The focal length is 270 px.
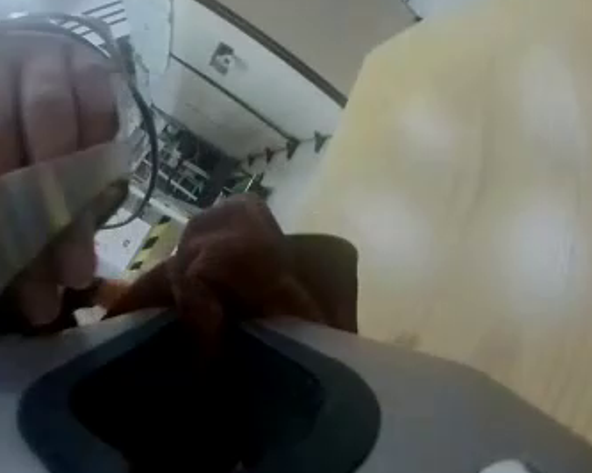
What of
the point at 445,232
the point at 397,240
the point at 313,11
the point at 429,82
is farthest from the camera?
the point at 313,11

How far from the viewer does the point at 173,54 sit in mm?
1643

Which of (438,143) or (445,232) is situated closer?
(445,232)

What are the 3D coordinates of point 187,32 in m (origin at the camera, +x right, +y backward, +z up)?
(-0.624, -1.304, 1.298)

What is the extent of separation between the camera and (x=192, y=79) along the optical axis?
1.900 meters

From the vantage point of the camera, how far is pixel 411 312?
0.185 metres

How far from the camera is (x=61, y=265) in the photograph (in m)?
0.074

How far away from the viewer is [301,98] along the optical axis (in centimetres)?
160.6

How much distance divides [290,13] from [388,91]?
1332 millimetres

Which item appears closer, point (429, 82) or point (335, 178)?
point (429, 82)

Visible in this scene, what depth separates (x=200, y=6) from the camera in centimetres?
102.0

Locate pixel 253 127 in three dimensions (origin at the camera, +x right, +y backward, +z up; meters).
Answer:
(-0.361, -2.342, 1.006)

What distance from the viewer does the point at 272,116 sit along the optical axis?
2.031 meters

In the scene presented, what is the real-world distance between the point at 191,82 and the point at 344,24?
1395mm

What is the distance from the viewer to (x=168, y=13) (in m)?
1.144

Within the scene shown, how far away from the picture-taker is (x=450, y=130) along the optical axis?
219 mm

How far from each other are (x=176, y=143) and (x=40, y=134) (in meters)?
3.352

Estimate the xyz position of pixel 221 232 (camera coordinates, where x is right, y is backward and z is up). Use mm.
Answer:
(-29, -104, 1)

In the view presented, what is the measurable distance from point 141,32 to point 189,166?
1701mm

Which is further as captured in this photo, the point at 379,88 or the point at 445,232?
the point at 379,88

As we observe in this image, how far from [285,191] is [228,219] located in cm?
205.2

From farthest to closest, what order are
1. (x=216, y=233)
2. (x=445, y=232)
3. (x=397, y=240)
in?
1. (x=397, y=240)
2. (x=445, y=232)
3. (x=216, y=233)

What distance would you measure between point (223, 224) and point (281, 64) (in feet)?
5.073
